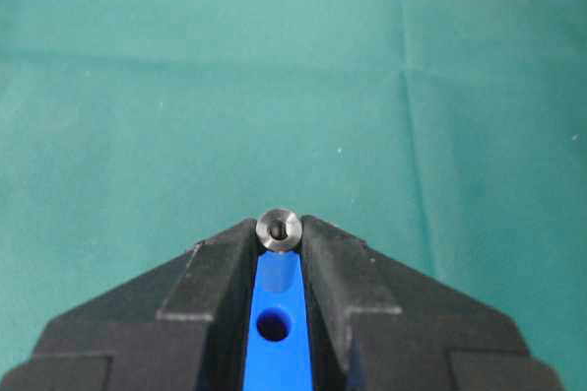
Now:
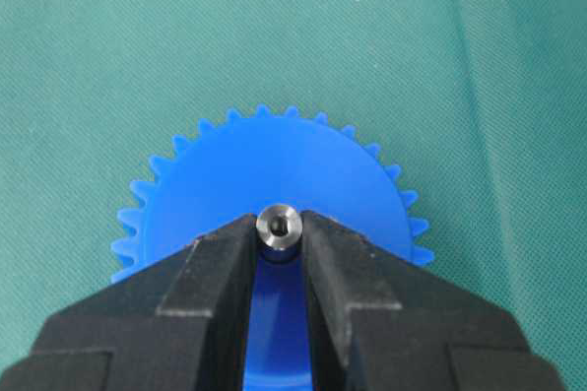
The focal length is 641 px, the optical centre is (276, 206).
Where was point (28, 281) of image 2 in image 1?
hidden
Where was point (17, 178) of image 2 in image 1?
[82, 278]
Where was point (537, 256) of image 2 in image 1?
hidden
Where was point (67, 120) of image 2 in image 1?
[121, 235]
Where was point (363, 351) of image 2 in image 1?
on the gripper
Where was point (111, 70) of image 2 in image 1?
[154, 197]
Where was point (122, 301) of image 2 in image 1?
on the gripper
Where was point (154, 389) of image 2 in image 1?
on the gripper
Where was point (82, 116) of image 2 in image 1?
[132, 232]
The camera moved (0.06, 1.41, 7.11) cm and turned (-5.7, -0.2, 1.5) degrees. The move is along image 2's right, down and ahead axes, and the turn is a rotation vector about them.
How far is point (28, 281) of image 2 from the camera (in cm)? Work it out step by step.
In image 1: hidden, so can't triangulate
Depth by eye ≈ 18.9 cm
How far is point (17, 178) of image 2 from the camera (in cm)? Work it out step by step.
In image 1: (82, 278)
Lens distortion: small
Without the rotation = (82, 278) rotated by (5.7, 0.2, -1.5) degrees = (87, 219)
Parallax in x = 87 − 17 = 70 px
Pixels from centre = 87 − 276 = -189 px
Depth = (focal length × move right − pixels from centre × move ahead) / parallax = (641 × 0.06 − (-189) × 7.11) / 70 = (38.46 − (-1343.79)) / 70 = 1382.25 / 70 = 19.7 cm
